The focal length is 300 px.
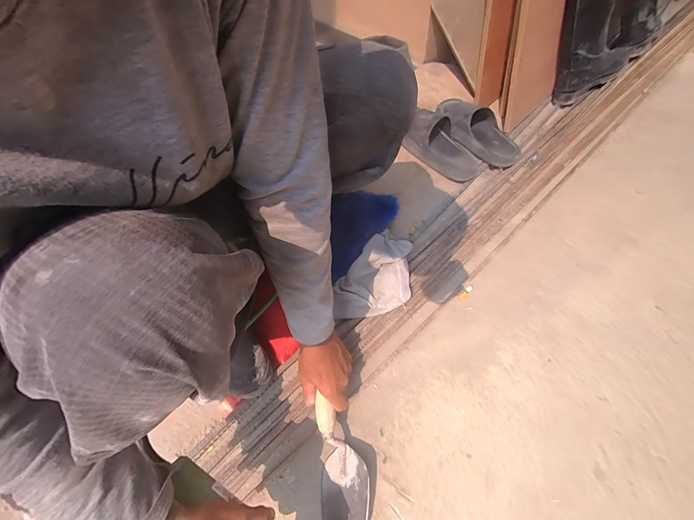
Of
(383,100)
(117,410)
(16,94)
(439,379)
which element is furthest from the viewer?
(439,379)

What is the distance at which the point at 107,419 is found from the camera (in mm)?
174

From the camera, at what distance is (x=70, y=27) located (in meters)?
0.136

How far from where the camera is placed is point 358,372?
1.786 ft

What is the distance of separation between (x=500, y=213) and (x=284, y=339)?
1.789 feet

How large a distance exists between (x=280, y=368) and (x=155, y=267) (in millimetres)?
427

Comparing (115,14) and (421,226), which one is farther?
(421,226)

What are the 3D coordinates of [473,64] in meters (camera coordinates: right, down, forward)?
(0.354, -0.547, 0.825)

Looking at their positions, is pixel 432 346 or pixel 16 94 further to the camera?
pixel 432 346

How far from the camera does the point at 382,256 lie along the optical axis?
23.01 inches

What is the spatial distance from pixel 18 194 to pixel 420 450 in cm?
55.5

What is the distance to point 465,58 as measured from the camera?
2.733 feet

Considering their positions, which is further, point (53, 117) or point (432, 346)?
point (432, 346)

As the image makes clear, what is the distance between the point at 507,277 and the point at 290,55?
57.5cm

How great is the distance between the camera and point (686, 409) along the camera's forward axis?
486mm

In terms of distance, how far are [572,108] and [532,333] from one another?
711mm

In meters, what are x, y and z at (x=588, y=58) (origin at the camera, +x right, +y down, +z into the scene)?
(0.608, -0.508, 0.743)

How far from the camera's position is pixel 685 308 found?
0.560m

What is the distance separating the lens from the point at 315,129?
0.271 metres

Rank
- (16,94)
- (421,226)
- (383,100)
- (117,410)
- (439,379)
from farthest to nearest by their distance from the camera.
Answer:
(421,226) → (439,379) → (383,100) → (117,410) → (16,94)

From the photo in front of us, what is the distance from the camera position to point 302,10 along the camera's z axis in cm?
21.7

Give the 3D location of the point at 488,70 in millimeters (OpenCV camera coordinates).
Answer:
(408, -547, 849)

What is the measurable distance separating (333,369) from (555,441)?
1.230ft
